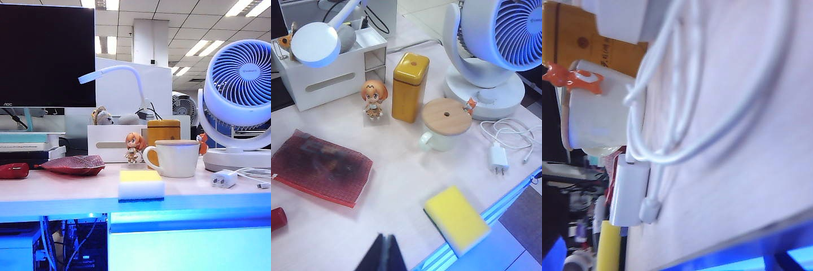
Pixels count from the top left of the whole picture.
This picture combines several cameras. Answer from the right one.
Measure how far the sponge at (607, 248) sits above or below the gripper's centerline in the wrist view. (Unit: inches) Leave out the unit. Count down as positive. 7.5
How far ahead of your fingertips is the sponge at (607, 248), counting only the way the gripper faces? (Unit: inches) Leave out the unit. 4.9
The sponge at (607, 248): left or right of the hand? left
